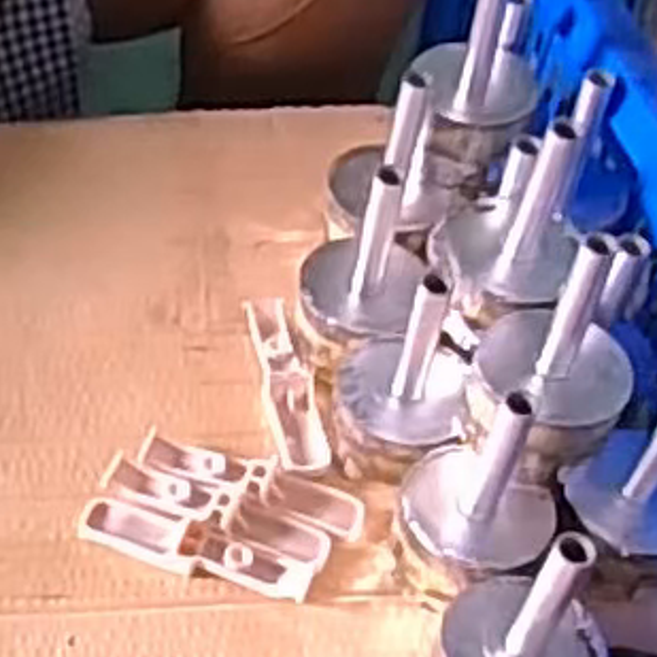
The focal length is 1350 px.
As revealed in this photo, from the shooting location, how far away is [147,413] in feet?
2.03

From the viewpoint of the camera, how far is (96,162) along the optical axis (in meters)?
0.72

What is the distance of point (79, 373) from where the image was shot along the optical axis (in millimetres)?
627

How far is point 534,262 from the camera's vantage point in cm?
59.8

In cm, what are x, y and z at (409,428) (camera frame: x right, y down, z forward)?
(3.5, 4.4, 59.1)

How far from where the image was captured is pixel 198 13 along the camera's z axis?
33.42 inches

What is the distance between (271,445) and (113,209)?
0.562 ft

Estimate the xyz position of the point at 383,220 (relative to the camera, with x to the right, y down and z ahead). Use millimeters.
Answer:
(23, -47, 607)

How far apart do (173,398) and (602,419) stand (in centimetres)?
19.5

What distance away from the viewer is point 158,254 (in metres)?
0.69

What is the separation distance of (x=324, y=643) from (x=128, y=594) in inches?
3.29

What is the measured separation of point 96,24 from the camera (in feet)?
2.86

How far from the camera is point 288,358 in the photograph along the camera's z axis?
0.64 meters

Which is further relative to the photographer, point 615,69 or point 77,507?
point 615,69

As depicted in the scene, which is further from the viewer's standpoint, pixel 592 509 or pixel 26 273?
pixel 26 273

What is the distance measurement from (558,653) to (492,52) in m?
0.30

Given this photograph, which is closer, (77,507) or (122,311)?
(77,507)

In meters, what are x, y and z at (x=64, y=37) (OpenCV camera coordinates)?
(-0.167, -0.184, 0.866)

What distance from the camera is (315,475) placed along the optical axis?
598 mm

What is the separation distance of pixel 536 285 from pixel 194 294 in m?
0.17

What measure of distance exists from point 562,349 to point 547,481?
2.16 inches
